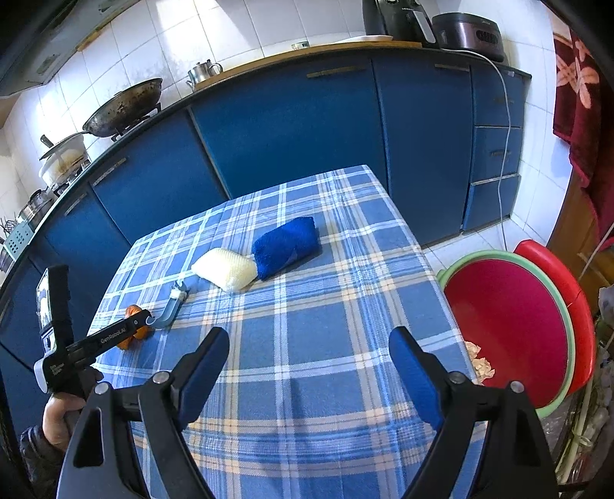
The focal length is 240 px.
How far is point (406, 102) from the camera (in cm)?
49.2
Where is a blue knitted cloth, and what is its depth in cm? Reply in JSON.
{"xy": [292, 241], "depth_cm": 25.1}
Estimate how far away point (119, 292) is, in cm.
33.3
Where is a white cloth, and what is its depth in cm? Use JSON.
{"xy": [226, 269], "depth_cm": 25.4}
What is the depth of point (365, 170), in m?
0.374
